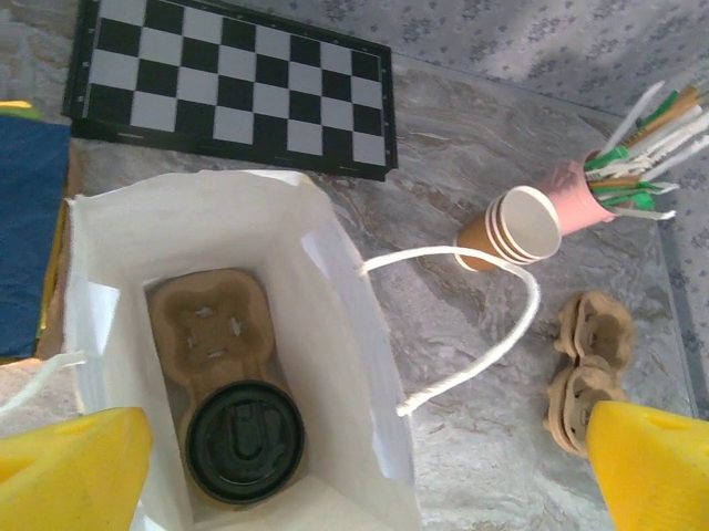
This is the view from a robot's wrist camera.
**Question:** Relative to the spot at pixel (117,454), how far back does the spot at pixel (407,212) sit? Reply in plain English.
**Answer:** The distance from the camera to the spot at pixel (407,212) exceeds that to the spot at pixel (117,454) by 49.3 cm.

**Question:** From where this photo was taken, how far away is the spot at pixel (427,445)? Reply in plain English.
**Answer:** From the viewpoint of this photo, the spot at pixel (427,445) is 50.4 cm away.

**Question:** please estimate depth for the spot at pixel (232,155)
Reply in plain English.
**Answer:** The scene depth at the spot at pixel (232,155) is 49.1 cm.

**Question:** So how far away from us is the spot at pixel (238,414) in this picture? Reply in plain English.
**Answer:** The camera's distance to the spot at pixel (238,414) comes out to 32.5 cm.

**Question:** the depth at the spot at pixel (18,439)? Reply in plain English.
**Answer:** In this image, the depth of the spot at pixel (18,439) is roughly 7.5 cm.

**Question:** How far away from the viewer does the spot at pixel (248,186) sit? Reply in plain English.
**Answer:** The photo places the spot at pixel (248,186) at a depth of 24.2 cm.

